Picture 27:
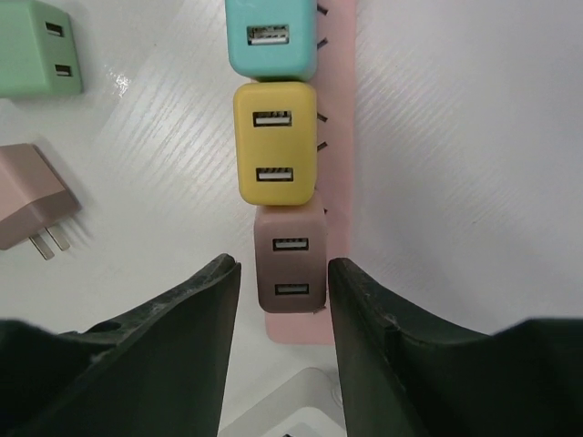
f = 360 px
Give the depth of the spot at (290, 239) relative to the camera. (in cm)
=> The spot at (290, 239) has a depth from the camera of 12.6cm.
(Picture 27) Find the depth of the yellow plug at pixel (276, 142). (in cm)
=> The camera sees the yellow plug at pixel (276, 142) at a depth of 11.5cm.
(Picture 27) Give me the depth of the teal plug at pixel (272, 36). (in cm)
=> The range from the camera to the teal plug at pixel (272, 36) is 10.6cm.
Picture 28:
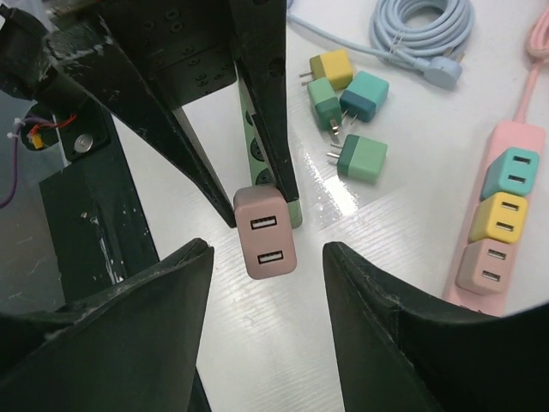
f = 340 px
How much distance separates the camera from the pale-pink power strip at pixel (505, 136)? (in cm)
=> In this image, the depth of the pale-pink power strip at pixel (505, 136) is roughly 33.1cm.
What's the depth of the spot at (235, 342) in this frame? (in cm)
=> The picture puts the spot at (235, 342) at a depth of 35.9cm.
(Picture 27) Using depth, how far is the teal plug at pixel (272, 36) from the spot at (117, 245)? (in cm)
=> Measured in 3D, the distance from the teal plug at pixel (272, 36) to the spot at (117, 245) is 16.5cm.
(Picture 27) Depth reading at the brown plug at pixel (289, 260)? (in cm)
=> The distance from the camera to the brown plug at pixel (289, 260) is 12.9cm.
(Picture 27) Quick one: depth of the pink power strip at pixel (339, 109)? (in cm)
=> The pink power strip at pixel (339, 109) lies at roughly 15.3cm from the camera.
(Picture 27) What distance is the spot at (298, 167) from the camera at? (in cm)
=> The spot at (298, 167) sits 11.8cm from the camera.
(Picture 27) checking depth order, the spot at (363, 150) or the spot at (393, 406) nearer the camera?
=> From the camera's viewpoint, the closer of the spot at (363, 150) and the spot at (393, 406) is the spot at (393, 406).
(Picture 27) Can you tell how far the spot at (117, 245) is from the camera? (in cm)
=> Measured from the camera, the spot at (117, 245) is 21.6cm away.
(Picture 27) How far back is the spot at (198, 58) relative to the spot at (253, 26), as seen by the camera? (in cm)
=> The spot at (198, 58) is more remote from the camera than the spot at (253, 26) by 7.2cm.
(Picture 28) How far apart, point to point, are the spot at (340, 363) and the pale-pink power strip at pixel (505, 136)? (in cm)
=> Measured point to point, the spot at (340, 363) and the pale-pink power strip at pixel (505, 136) are 32.6cm apart.
